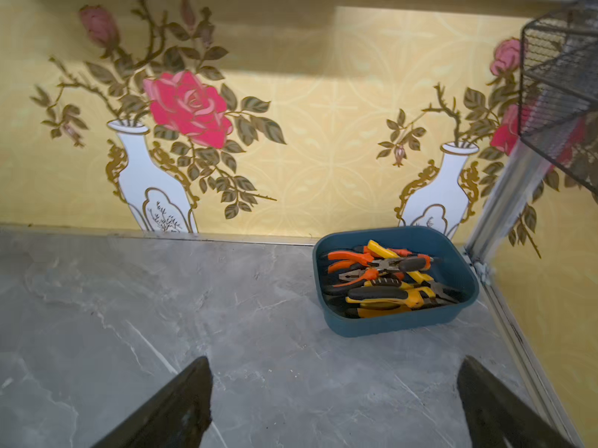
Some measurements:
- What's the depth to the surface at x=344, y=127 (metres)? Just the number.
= 0.42
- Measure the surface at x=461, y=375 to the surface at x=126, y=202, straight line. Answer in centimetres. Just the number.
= 65
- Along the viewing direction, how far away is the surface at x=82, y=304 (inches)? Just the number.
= 17
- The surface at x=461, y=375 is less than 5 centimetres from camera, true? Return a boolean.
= False
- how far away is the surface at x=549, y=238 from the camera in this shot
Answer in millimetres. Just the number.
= 348
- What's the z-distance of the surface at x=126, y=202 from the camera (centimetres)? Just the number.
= 57
